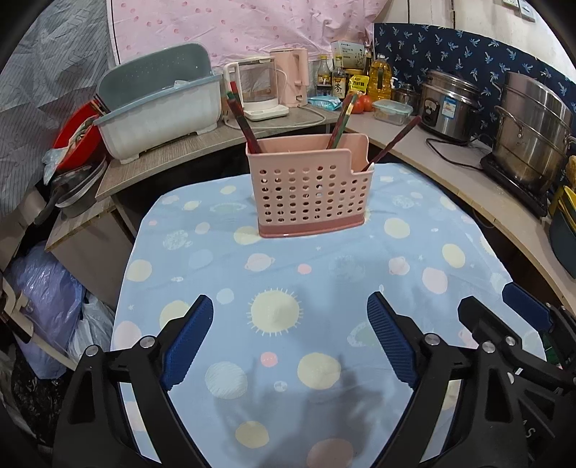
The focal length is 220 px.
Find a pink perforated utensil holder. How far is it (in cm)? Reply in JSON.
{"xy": [309, 189], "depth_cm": 30.6}
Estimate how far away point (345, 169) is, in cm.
29.1
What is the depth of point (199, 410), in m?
0.173
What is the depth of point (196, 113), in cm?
53.4
